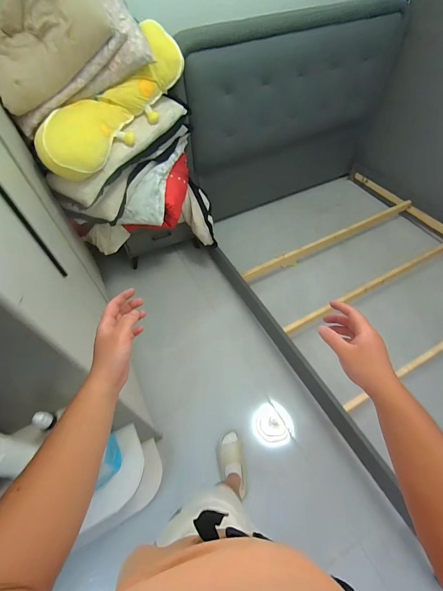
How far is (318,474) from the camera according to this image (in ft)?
4.019

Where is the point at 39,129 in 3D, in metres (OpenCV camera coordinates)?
(-0.670, -0.611, 1.041)

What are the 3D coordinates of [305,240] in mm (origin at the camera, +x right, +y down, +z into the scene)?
(645, -426, 2186)

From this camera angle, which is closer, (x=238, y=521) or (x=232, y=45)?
(x=238, y=521)

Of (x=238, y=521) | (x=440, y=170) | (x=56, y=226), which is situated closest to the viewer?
(x=238, y=521)

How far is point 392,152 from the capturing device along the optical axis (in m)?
2.021

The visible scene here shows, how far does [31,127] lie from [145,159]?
1.389 ft

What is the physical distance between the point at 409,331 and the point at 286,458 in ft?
3.223

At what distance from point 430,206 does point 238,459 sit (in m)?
2.111

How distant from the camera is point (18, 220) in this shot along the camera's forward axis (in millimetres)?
663

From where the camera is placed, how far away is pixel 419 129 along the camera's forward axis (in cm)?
185.2

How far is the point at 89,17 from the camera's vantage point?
939 millimetres

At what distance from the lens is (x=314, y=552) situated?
43.21 inches

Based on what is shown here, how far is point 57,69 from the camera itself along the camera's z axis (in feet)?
3.258

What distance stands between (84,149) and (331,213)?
67.58 inches

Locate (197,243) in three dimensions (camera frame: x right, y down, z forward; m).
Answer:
(-0.164, -0.351, 1.908)

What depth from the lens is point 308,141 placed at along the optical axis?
1.967 meters

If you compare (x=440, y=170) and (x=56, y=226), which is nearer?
(x=56, y=226)

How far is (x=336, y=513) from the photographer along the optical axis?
1124mm

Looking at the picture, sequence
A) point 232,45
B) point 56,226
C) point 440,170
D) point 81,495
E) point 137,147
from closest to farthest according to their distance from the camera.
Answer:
point 81,495
point 56,226
point 137,147
point 232,45
point 440,170

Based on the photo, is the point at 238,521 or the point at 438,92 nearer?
the point at 238,521

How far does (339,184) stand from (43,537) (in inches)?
92.38

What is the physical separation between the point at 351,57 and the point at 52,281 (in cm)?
201.5
